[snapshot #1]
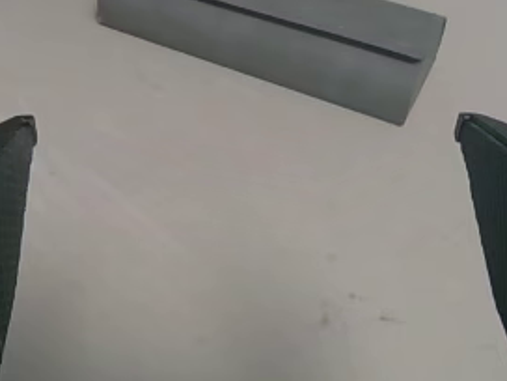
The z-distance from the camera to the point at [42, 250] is 25.8 cm.
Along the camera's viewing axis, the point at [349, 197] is 29.5 cm out.
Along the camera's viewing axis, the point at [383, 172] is 30.7 cm out.
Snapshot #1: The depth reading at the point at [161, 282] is 25.5 cm.
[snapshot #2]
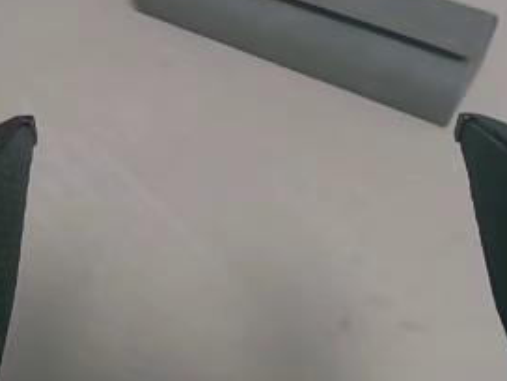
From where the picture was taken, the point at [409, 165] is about 29.6 cm away.
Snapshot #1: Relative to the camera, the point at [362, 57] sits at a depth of 31.9 cm.
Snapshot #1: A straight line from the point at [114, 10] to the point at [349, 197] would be 15.2 cm long.
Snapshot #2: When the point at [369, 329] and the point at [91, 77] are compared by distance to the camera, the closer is the point at [369, 329].
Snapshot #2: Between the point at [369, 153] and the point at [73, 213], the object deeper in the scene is the point at [369, 153].
